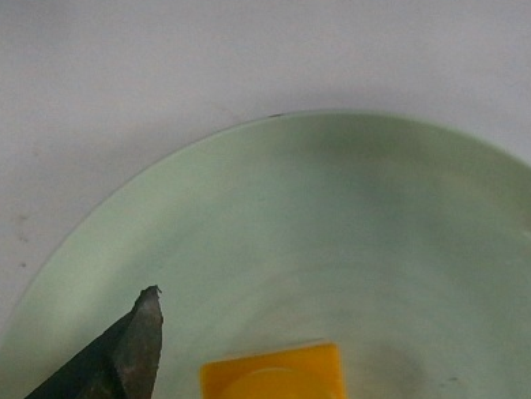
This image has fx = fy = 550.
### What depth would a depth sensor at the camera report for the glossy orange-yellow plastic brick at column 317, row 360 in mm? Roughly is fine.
108 mm

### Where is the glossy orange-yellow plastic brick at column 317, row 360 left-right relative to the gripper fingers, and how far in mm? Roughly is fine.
Left 11 mm

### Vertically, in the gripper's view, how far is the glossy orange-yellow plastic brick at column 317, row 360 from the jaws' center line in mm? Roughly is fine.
Down 10 mm

